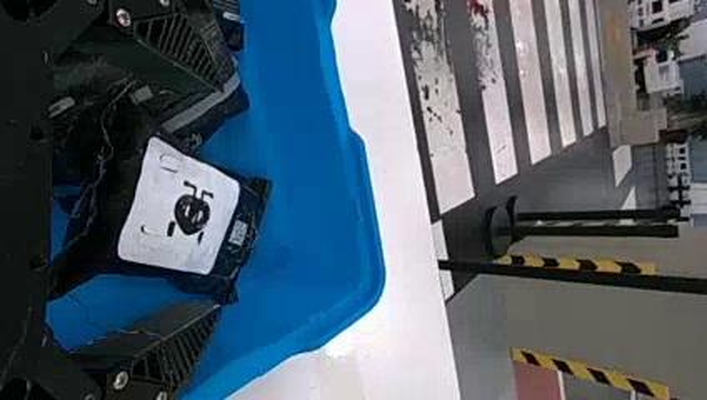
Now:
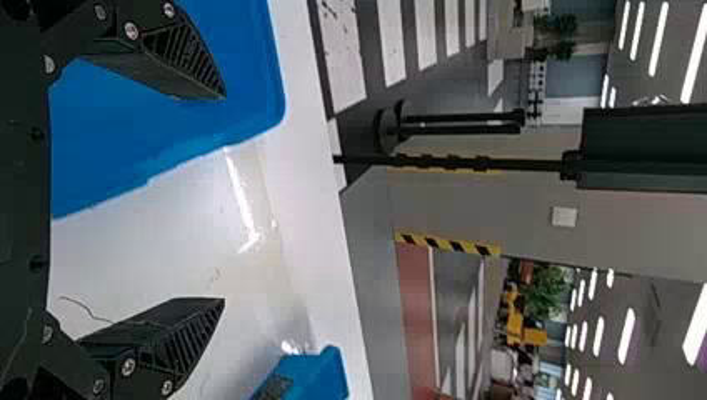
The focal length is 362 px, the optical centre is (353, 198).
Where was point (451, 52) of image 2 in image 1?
[566, 142]
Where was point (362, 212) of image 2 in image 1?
[473, 323]
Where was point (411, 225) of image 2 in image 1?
[533, 345]
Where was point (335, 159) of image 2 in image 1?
[441, 264]
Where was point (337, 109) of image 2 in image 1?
[443, 210]
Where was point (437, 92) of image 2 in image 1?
[554, 185]
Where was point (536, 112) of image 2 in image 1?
[682, 200]
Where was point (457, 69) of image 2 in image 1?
[576, 159]
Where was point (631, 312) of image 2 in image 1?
out of view
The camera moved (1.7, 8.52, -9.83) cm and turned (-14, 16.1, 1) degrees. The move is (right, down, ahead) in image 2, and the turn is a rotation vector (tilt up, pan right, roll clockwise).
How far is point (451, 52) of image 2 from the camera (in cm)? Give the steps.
Match in image 1: (566, 142)
Lens distortion: small
Without the rotation = (566, 142) rotated by (14, -16.1, -1) degrees = (453, 55)
Shift in y = 55 − 52 = 3 px, too small to triangulate
Estimated depth ≈ 399.1 cm
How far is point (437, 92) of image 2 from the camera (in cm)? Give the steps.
Match in image 1: (554, 185)
Lens distortion: small
Without the rotation = (554, 185) rotated by (14, -16.1, -1) degrees = (440, 97)
Shift in y = 97 − 92 = 5 px, too small to triangulate
Estimated depth ≈ 366.9 cm
